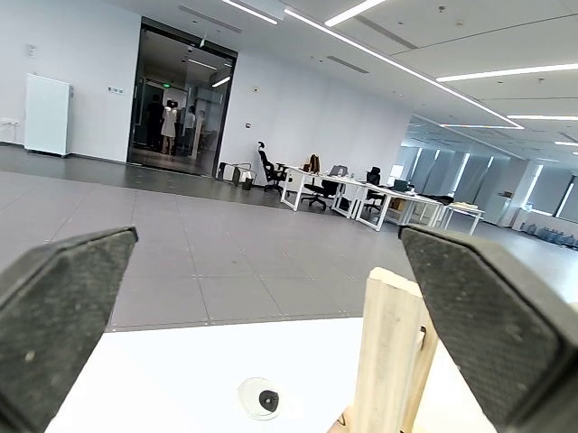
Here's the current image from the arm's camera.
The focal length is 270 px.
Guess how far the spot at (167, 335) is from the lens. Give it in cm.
41.4 cm.

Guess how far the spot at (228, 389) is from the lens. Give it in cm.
35.1 cm.

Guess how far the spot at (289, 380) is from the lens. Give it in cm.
39.0 cm.

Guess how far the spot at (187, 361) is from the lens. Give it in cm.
37.6 cm.

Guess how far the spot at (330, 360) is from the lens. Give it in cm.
45.0 cm.

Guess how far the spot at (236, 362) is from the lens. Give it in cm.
39.6 cm.

